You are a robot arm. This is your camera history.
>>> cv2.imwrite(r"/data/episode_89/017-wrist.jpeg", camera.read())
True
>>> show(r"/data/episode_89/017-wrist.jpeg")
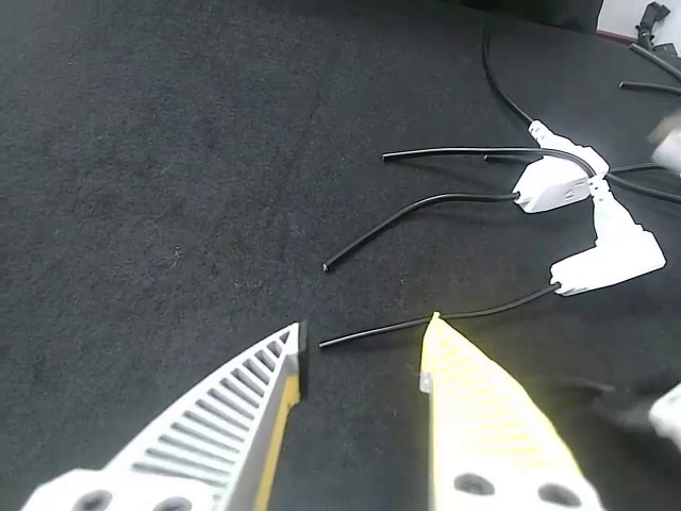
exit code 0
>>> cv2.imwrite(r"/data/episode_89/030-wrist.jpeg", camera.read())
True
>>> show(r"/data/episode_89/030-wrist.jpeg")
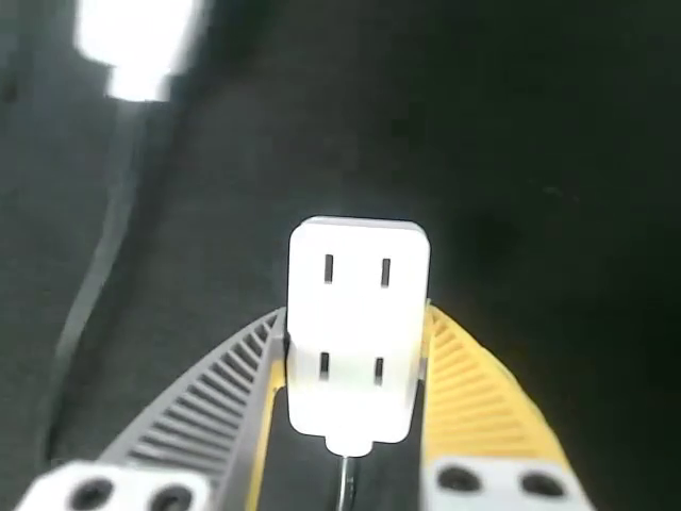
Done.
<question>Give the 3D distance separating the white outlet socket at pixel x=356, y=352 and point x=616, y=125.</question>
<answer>8.9 cm</answer>
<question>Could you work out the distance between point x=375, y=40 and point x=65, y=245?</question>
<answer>11.1 cm</answer>
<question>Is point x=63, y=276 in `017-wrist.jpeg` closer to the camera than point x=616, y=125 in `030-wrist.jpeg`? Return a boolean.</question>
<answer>false</answer>
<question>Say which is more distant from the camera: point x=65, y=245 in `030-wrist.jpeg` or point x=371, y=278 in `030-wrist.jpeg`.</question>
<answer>point x=65, y=245 in `030-wrist.jpeg`</answer>
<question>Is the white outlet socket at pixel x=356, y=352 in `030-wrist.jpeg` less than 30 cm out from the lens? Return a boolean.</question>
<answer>true</answer>
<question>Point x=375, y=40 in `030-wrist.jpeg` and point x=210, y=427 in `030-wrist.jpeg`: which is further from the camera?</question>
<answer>point x=375, y=40 in `030-wrist.jpeg`</answer>
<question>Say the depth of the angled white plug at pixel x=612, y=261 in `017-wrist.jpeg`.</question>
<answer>24.9 cm</answer>
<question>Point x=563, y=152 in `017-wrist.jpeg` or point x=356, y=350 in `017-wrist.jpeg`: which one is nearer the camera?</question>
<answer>point x=356, y=350 in `017-wrist.jpeg`</answer>
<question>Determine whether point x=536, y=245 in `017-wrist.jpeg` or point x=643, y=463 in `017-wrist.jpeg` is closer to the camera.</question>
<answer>point x=643, y=463 in `017-wrist.jpeg`</answer>
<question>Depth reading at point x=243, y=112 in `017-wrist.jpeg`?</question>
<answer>30.4 cm</answer>
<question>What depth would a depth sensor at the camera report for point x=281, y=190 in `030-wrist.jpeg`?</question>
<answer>13.9 cm</answer>
